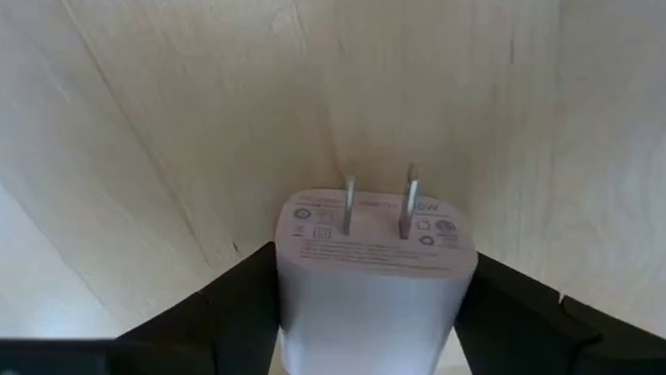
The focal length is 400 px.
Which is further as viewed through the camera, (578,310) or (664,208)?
(664,208)

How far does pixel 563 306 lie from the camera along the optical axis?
68 millimetres

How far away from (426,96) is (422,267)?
3.6 cm

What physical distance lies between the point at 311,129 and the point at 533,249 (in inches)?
2.61

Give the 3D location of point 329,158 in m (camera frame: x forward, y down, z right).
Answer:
(0.094, -0.007, -0.001)

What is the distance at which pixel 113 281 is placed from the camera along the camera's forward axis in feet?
0.398

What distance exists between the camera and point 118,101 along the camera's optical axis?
8.9 centimetres

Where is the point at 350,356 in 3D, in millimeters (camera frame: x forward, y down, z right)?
(95, 41, 4)

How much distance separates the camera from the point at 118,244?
11.3cm

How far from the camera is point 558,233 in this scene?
0.336 feet

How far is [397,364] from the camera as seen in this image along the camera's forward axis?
0.316ft

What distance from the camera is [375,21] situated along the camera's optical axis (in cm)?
7.7

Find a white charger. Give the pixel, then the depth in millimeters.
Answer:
(372, 286), 82 millimeters

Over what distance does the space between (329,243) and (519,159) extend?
4.7 cm

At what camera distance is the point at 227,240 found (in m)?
0.110

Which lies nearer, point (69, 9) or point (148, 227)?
point (69, 9)

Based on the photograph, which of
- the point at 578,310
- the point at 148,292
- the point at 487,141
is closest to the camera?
the point at 578,310

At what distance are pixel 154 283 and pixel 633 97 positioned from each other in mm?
132
